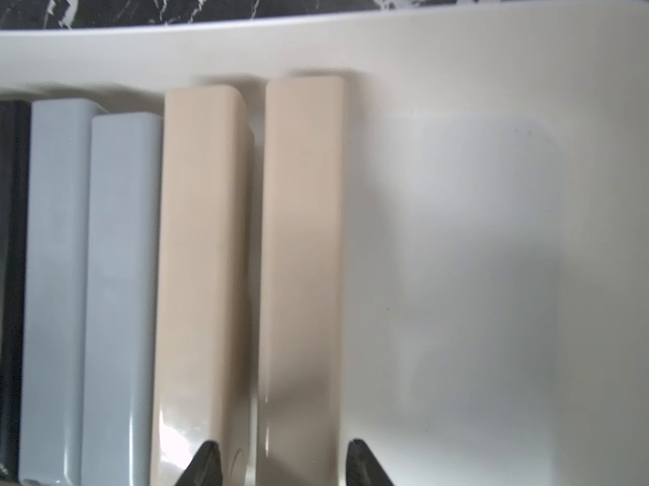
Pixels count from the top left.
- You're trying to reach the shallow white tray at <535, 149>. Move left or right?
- Right.
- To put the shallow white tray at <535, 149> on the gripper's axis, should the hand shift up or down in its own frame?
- Up.
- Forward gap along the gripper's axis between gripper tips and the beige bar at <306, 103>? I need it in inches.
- 2.0 inches.
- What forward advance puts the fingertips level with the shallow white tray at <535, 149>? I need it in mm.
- 70 millimeters.
